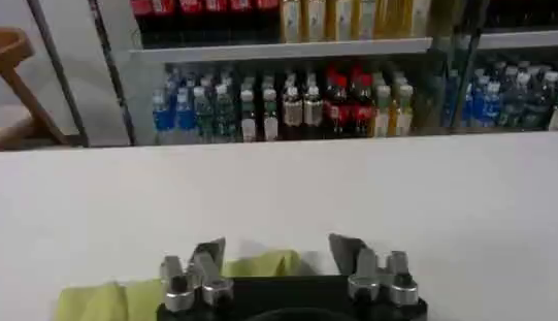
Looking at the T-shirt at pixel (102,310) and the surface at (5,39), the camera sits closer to the T-shirt at pixel (102,310).
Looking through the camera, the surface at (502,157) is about thirty-two centimetres away.
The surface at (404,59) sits one hundred twenty centimetres from the camera.
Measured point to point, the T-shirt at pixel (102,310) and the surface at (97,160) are twenty centimetres apart.
